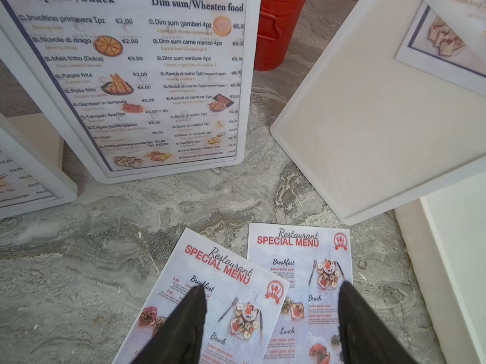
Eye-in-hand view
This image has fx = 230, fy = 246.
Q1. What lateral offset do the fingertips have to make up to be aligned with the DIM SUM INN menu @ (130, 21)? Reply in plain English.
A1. Measured sideways from the fingers, the position of the DIM SUM INN menu @ (130, 21) is 90 millimeters left.

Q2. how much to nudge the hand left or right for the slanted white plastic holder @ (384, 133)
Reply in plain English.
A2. The sideways correction needed to align the end effector with the slanted white plastic holder @ (384, 133) is 107 millimeters right.

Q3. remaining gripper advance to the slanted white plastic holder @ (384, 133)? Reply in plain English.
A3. The along-axis distance from the fingertips to the slanted white plastic holder @ (384, 133) works out to 145 millimeters.

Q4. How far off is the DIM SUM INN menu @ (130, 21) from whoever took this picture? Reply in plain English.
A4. The estimated depth of the DIM SUM INN menu @ (130, 21) from the camera is 149 millimeters.

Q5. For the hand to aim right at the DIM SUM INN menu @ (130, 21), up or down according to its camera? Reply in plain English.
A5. Pointing the TCP at the DIM SUM INN menu @ (130, 21) means moving it in the image up.

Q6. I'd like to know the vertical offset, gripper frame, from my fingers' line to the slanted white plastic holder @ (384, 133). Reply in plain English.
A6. Measured in the wrist cam image, the slanted white plastic holder @ (384, 133)'s vertical distance from the end effector's aim line is 10 millimeters up.

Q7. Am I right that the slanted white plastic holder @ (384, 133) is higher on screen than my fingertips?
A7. Yes.

